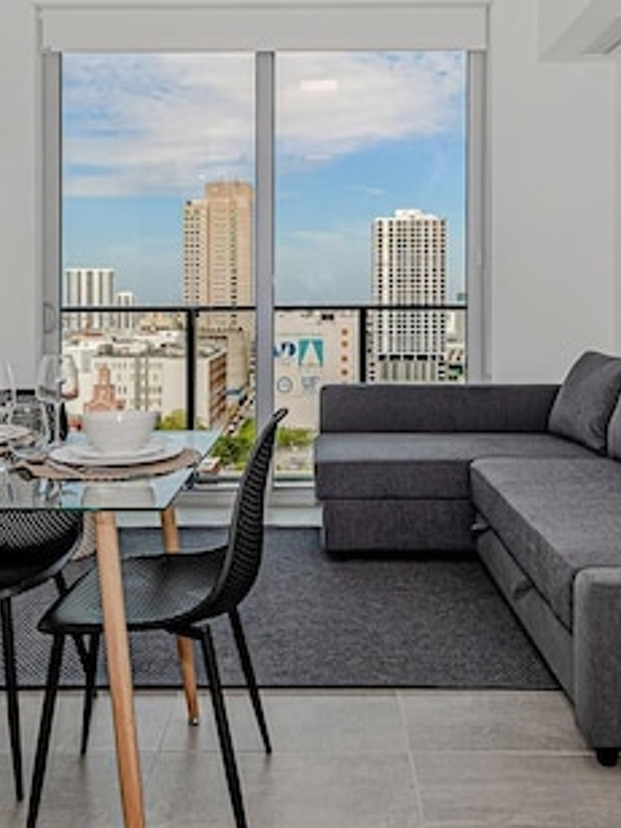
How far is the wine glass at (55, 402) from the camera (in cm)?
246.5
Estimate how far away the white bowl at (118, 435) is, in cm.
218.8
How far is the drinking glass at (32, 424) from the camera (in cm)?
234.2
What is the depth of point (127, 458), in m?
2.170
